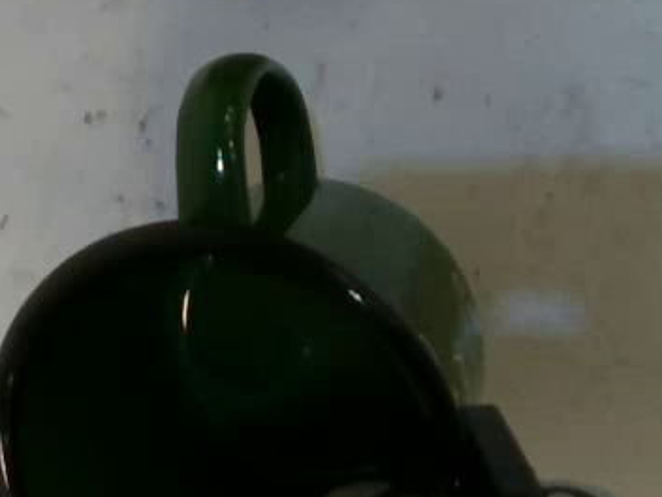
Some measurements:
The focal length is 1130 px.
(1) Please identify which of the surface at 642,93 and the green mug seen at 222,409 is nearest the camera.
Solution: the green mug seen at 222,409
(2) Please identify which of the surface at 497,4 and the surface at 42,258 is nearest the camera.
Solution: the surface at 497,4
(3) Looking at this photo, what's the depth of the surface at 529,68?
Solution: 28.2 cm
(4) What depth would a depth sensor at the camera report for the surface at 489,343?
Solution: 29.0 cm
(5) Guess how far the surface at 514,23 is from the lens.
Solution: 28.2 cm
